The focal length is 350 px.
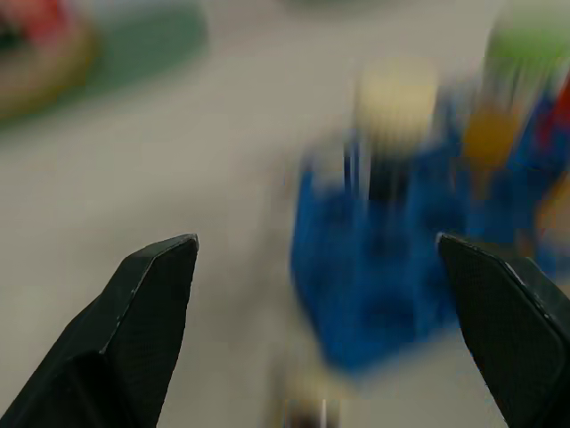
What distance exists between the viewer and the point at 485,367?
0.079m

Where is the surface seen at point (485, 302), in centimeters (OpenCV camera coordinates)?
(4.5, 2.0, 7.9)

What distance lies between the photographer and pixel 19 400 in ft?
0.174

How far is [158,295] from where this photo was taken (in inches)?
2.94

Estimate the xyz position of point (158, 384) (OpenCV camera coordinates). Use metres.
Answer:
(-0.026, 0.035, 0.073)

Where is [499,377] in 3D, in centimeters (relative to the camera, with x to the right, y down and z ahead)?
(4.5, 3.4, 7.4)

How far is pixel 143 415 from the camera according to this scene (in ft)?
0.219

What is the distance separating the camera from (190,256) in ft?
0.319

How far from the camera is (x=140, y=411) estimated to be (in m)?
0.066

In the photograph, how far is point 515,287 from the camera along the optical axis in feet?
0.227

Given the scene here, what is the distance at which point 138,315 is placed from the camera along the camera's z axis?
66 millimetres

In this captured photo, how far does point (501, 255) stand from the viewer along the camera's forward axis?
0.253 feet
